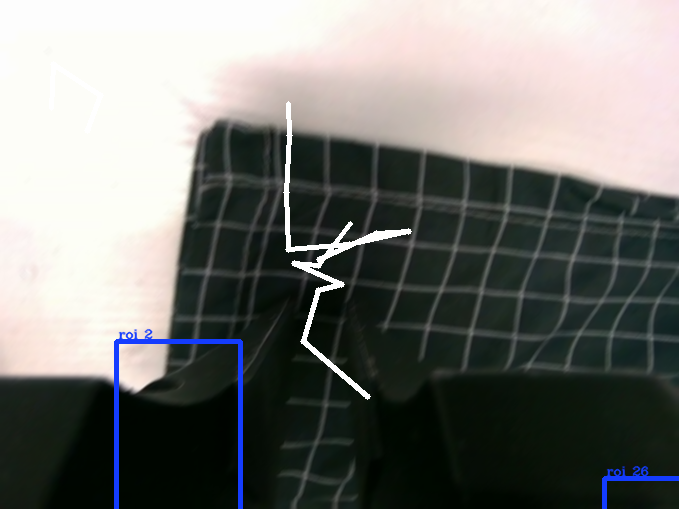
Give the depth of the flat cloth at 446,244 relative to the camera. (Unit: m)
0.153 meters

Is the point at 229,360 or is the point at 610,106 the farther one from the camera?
The point at 610,106

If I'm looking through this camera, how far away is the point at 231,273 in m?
0.140 meters

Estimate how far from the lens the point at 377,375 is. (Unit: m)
0.079 meters

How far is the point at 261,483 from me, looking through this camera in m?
0.092 meters

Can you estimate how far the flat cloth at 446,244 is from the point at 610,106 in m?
0.078 meters

